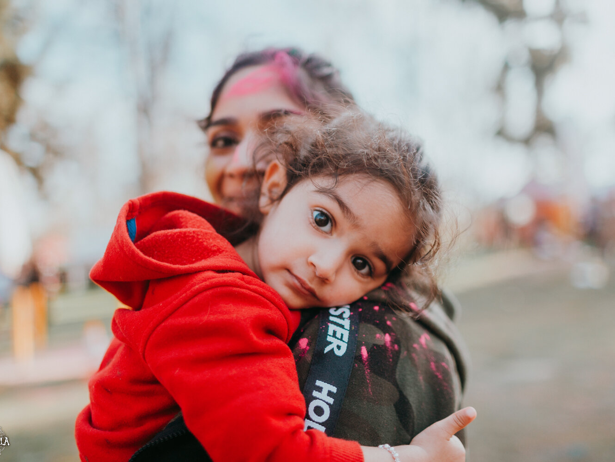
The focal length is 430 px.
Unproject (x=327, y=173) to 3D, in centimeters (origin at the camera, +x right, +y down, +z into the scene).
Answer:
(6, -16, 122)

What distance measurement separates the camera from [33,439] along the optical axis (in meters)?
3.44

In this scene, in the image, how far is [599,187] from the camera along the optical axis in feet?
57.4

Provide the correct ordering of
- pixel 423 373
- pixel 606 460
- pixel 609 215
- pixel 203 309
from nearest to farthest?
1. pixel 203 309
2. pixel 423 373
3. pixel 606 460
4. pixel 609 215

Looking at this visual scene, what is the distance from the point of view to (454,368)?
1207mm

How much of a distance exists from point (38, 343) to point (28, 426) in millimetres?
2610

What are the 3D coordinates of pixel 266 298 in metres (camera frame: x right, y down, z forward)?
(-0.09, 0.15, 0.97)

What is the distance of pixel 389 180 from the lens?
3.88 feet

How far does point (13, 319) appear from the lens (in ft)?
18.3

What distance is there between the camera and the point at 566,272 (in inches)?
482

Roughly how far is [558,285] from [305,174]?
35.5 feet

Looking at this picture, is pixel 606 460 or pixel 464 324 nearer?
pixel 606 460

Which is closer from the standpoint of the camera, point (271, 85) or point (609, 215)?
point (271, 85)

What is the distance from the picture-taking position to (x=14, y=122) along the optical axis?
9444 mm

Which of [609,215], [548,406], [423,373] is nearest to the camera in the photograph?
[423,373]

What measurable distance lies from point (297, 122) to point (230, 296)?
2.46 feet

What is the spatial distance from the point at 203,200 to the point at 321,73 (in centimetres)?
77

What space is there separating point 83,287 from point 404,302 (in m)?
14.0

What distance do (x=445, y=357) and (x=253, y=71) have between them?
1238 mm

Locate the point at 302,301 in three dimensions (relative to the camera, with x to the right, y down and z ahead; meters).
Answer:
(-0.01, 0.18, 1.13)

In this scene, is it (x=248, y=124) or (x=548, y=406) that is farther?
(x=548, y=406)

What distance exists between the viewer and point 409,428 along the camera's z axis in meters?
1.00

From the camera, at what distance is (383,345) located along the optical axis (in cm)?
103
